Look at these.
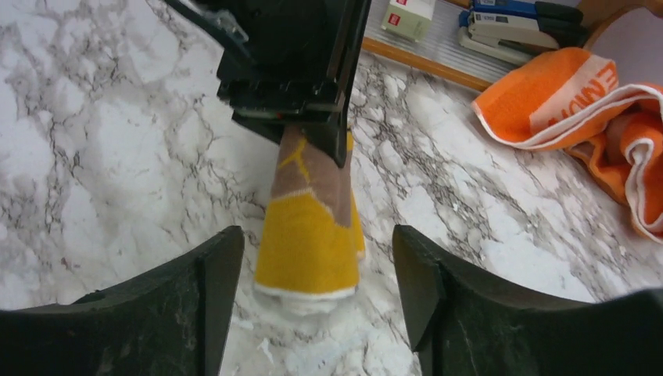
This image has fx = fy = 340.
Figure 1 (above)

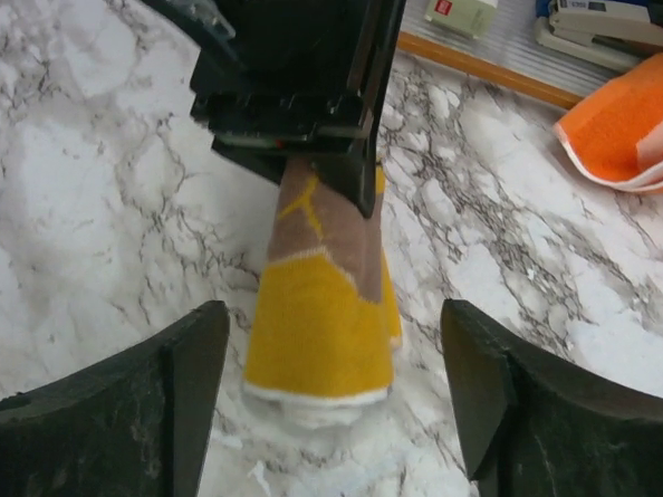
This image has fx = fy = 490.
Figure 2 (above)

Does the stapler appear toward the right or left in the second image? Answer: Right
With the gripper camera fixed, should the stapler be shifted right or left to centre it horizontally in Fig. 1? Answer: Left
